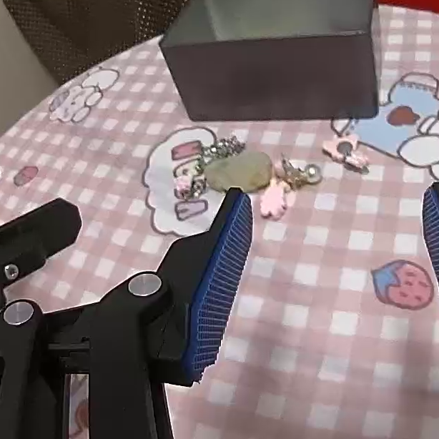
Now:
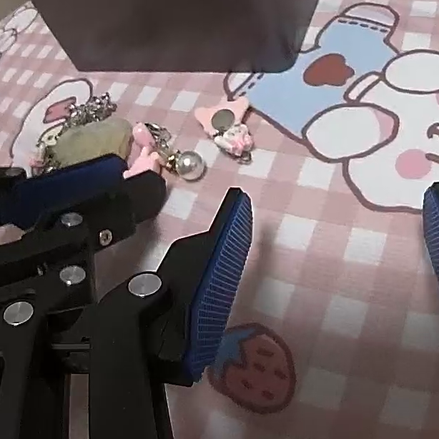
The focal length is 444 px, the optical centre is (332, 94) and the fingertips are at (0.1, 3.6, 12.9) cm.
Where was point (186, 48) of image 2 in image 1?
[294, 104]
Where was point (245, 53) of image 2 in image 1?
[343, 107]
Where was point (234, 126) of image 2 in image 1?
[353, 151]
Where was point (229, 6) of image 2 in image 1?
[344, 75]
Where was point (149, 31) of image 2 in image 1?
[263, 92]
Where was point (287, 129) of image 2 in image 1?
[386, 151]
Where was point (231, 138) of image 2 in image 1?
[357, 158]
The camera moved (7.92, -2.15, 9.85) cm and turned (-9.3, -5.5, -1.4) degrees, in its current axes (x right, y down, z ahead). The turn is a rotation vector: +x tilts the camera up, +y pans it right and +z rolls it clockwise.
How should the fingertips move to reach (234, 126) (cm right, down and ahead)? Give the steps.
Match in image 1: (353, 151)
Lens distortion: small
Corrected for the turn = (353, 151) rotated by (9.3, 5.5, 1.4) degrees = (395, 80)
Disparity in x = 395 - 234 = 161 px
Pixels from centre = 395 - 332 = 63 px
Depth = (focal length * move right - pixels from centre * move ahead) / disparity = (444 * 7.92 - 63 * 9.85) / 161 = (3516.48 - 620.55) / 161 = 2895.93 / 161 = 18.0 cm
Right of the camera = (x - centre x) * depth / focal length = (234 - 332) * 18.0 / 444 = -4.0 cm
Down from the camera = (y - centre y) * depth / focal length = (126 - 94) * 18.0 / 444 = 1.3 cm
From the fingertips = (right, down, depth) - fingertips = (-4.0, 1.3, 18.0) - (0.1, 3.6, 12.9) = (-4.1, -2.3, 5.1) cm
Between the fingers? no
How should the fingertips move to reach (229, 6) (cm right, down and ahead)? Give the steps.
Match in image 1: (344, 75)
Lens distortion: small
Corrected for the turn = (344, 75) rotated by (9.3, 5.5, 1.4) degrees = (389, 2)
Disparity in x = 389 - 229 = 160 px
Pixels from centre = 389 - 332 = 57 px
Depth = (focal length * move right - pixels from centre * move ahead) / disparity = (444 * 7.92 - 57 * 9.85) / 160 = (3516.48 - 561.45) / 160 = 2955.03 / 160 = 18.5 cm
Right of the camera ≈ -4.4 cm
Down from the camera ≈ -3.8 cm
From the fingertips = (right, down, depth) - fingertips = (-4.4, -3.8, 18.5) - (0.1, 3.6, 12.9) = (-4.5, -7.4, 5.6) cm
Between the fingers? no
